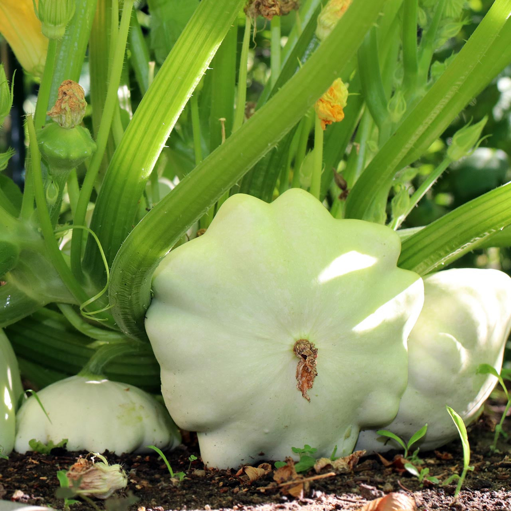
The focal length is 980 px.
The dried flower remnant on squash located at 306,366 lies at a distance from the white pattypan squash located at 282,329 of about 2.8 cm.
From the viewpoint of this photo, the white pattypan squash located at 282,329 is 58.8 cm away.
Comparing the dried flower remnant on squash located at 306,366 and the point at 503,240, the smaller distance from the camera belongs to the dried flower remnant on squash located at 306,366.
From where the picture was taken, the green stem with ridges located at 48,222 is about 59.4 cm away.
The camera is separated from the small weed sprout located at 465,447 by 56.4 cm.
